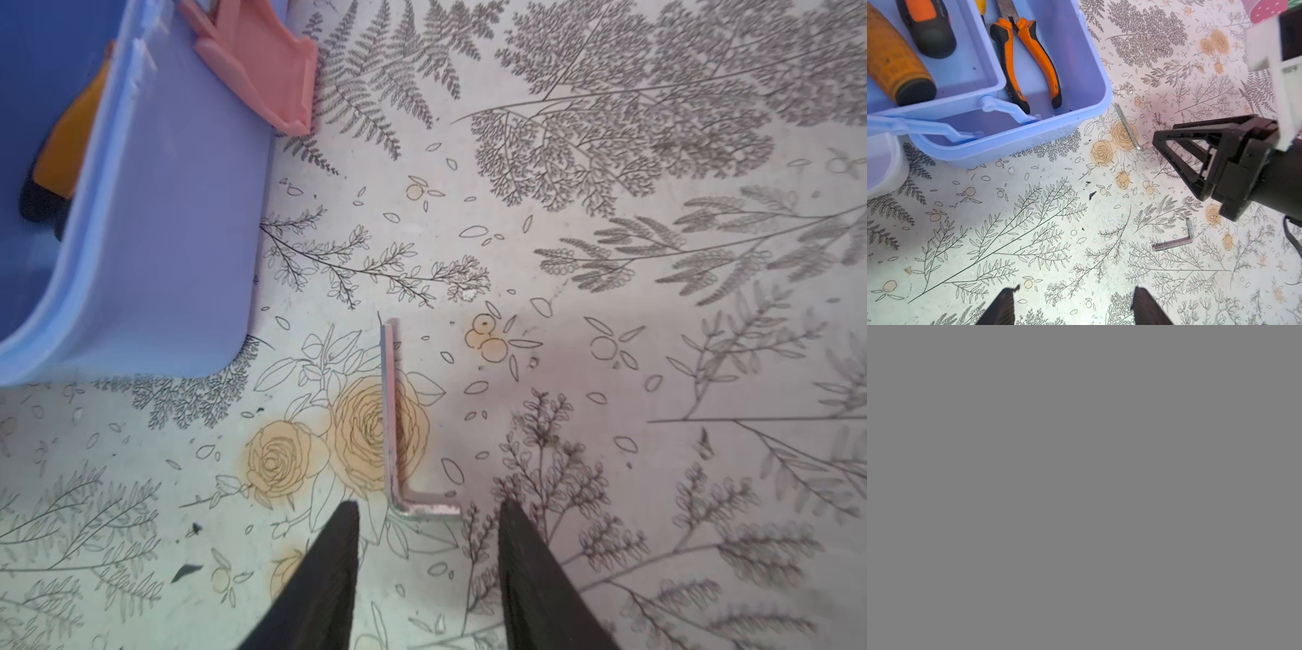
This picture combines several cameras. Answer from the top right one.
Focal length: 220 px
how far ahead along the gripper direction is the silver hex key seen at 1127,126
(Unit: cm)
Approx. 21.4 cm.

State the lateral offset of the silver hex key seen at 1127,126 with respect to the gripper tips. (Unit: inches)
2.7 in to the right, more or less.

